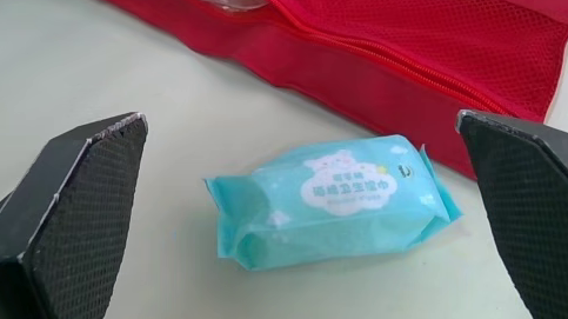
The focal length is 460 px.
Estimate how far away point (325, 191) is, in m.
0.193
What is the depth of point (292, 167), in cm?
20.3
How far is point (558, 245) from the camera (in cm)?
6.9
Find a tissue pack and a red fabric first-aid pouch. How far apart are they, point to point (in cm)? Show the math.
Tissue pack: pixel (358, 197), depth ≈ 19.2 cm
Red fabric first-aid pouch: pixel (396, 37), depth ≈ 26.9 cm
Difference in the image plane ≈ 8.7 cm
Depth difference = 26.9 - 19.2 = 7.7 cm
Distance = √(difference in the image plane² + depth difference²) = √(8.7² + 7.7²) = 11.6 cm
